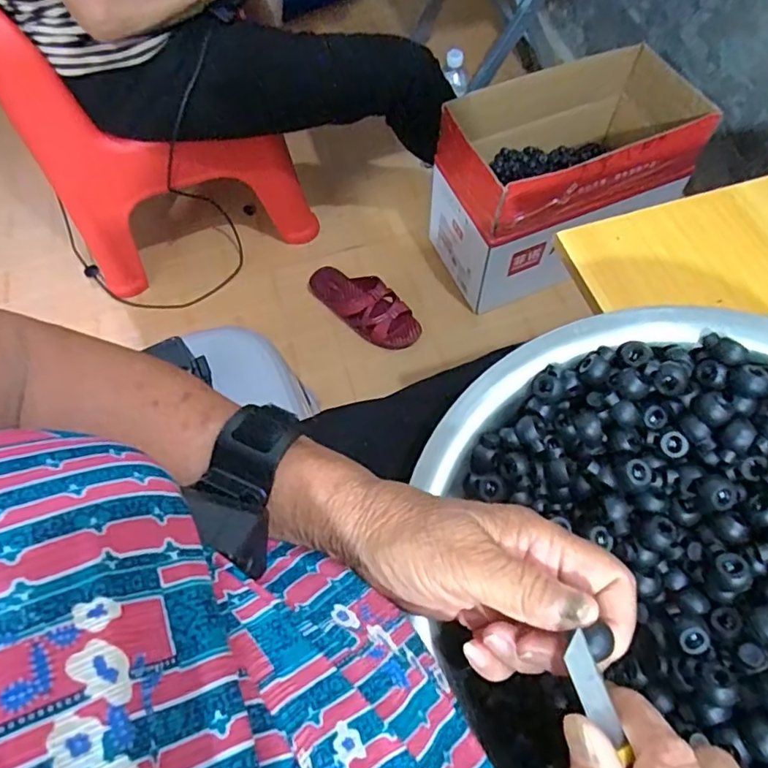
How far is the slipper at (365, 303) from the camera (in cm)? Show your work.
Edge pixels: (323, 266), (413, 344)
Physical span across the view ≈ 21.9 cm
Apparent span = √((413 - 323)² + (344 - 266)²) = 119 px
Focal length ≈ 560 px
Distance = focal length · physical span / apparent span = 560 · 21.9 / 119 = 103.1 cm
